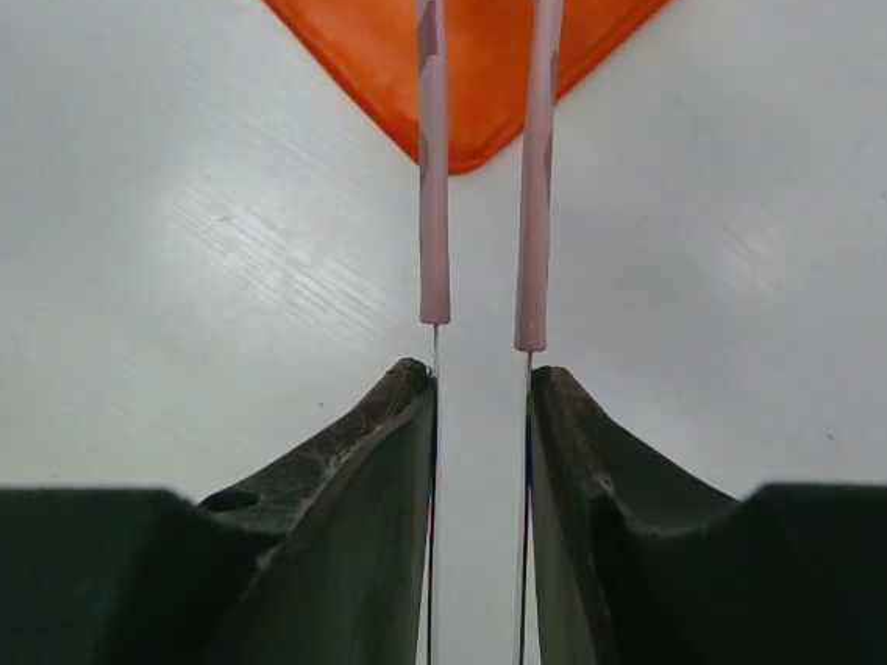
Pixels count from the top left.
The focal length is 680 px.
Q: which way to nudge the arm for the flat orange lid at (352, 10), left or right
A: My answer: left.
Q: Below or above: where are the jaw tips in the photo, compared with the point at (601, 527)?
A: The jaw tips appear above the point at (601, 527) in the photo.
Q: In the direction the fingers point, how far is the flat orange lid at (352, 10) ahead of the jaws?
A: I'd say 7.5 inches.
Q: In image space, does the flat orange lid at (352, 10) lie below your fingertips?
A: No.
